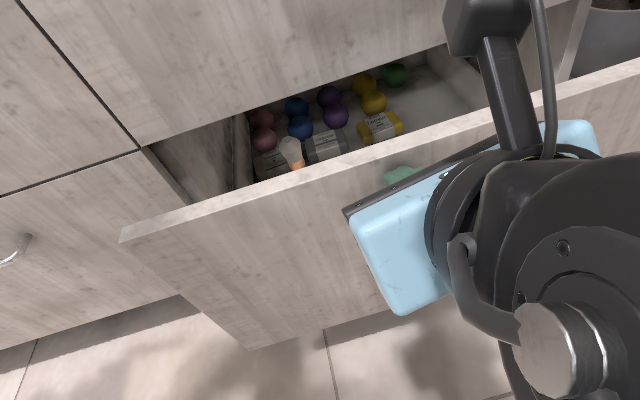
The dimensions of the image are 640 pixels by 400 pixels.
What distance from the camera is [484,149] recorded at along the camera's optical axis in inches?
6.78

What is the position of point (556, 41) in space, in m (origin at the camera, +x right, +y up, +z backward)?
(0.280, 0.187, -0.407)

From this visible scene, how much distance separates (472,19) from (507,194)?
0.060m

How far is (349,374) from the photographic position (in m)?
0.528

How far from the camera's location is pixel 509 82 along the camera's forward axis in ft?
0.383

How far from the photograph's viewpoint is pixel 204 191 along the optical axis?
0.457 metres

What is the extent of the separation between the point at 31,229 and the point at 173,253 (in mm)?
246

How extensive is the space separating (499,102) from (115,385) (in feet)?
2.452

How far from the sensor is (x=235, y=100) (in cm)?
34.6

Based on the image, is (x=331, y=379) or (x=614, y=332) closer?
(x=614, y=332)

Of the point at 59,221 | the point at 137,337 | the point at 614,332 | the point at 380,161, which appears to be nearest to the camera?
the point at 614,332

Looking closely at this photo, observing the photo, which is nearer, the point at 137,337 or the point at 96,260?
the point at 96,260

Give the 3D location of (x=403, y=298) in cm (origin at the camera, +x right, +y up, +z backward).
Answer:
(3.7, -4.3, -15.2)

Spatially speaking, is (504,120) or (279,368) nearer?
(504,120)

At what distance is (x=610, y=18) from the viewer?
0.685m

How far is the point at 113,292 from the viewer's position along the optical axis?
0.530 m

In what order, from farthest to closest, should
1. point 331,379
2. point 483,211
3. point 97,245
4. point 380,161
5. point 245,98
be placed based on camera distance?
point 331,379 > point 97,245 > point 245,98 > point 380,161 > point 483,211

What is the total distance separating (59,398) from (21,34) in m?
0.648

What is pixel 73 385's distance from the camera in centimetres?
63.4

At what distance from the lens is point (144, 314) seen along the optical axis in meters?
0.697

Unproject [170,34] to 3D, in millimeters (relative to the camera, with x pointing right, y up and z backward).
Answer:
(-127, 141, -293)

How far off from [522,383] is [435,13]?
13.02 inches

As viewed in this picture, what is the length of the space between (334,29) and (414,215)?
0.776 feet
